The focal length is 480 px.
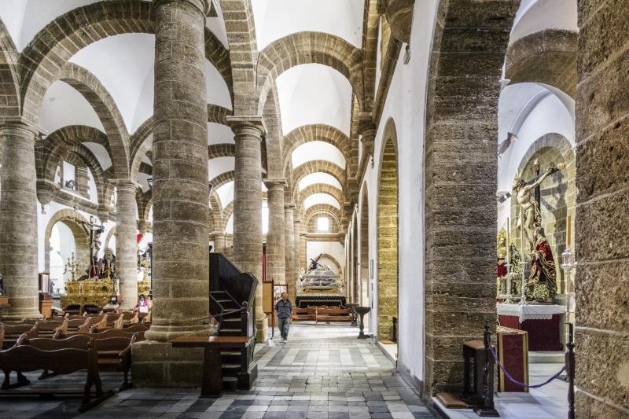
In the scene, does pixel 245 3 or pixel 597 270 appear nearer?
pixel 597 270

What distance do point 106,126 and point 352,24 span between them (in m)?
8.56

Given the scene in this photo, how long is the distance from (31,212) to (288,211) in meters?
13.3

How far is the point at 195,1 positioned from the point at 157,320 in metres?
4.60

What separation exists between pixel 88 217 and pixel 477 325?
23.2 meters

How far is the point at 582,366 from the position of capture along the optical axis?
204cm

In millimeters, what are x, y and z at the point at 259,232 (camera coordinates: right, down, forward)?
(-1377, 567, 11859)

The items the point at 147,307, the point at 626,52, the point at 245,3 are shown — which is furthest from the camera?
the point at 147,307

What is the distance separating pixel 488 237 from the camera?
17.0 feet

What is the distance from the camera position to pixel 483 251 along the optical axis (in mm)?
5180

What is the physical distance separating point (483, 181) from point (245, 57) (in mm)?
7870

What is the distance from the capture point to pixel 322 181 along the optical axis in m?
31.6

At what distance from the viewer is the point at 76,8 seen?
10734 millimetres

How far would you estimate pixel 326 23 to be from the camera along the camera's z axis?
12234 millimetres

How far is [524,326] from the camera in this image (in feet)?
29.3

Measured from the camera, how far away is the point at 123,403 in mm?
5668

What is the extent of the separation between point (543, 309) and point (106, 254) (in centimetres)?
1837

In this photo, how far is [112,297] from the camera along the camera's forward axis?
56.7 ft

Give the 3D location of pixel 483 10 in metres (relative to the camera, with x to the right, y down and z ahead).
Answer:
(1.71, -2.02, 4.84)

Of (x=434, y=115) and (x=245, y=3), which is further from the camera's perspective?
(x=245, y=3)

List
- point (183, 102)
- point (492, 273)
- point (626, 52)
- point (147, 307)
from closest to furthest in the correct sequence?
point (626, 52)
point (492, 273)
point (183, 102)
point (147, 307)

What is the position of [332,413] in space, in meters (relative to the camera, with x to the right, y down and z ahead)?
(0.21, 2.29, 5.35)

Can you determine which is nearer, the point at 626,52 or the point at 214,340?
the point at 626,52
